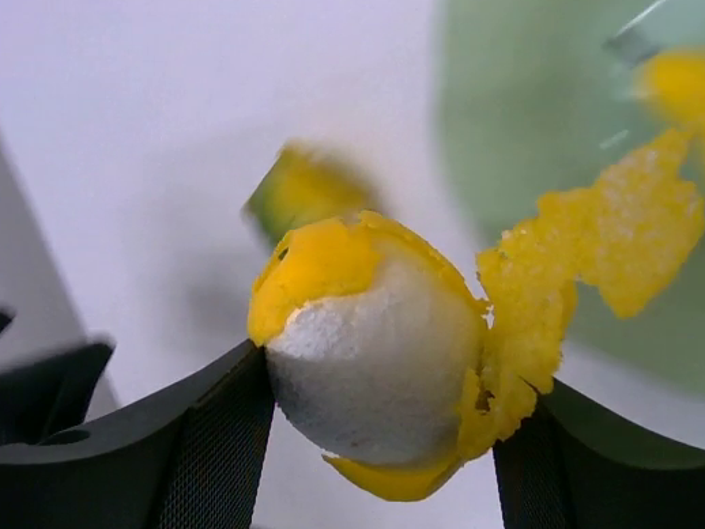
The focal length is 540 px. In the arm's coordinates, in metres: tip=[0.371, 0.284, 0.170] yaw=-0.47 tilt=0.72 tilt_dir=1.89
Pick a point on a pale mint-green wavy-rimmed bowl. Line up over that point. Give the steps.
Pale mint-green wavy-rimmed bowl: at (538, 110)
Where the gripper would land: (382, 340)
Offset right in the image ≈ -0.007 m (measured parallel to the ground, though from here the point appears right of the landing spot)
Offset up in the image ≈ 0.050 m
Image right, in the arm's axes = (cos(yaw), sin(yaw)) = (cos(-0.47), sin(-0.47)) = (0.892, -0.453)
Image up, in the arm's axes = (-sin(yaw), cos(yaw)) = (0.453, 0.892)
Move = offset right × image right + offset up × image up = -0.007 × (0.892, -0.453) + 0.050 × (0.453, 0.892) = (0.016, 0.048) m
Target = tip + move = (0.371, 0.284) + (0.016, 0.048) = (0.387, 0.332) m
Distance to move = √(0.016² + 0.048²) = 0.051 m
Lined up to begin with (within 0.02 m)? 0.051 ≥ 0.02, so no
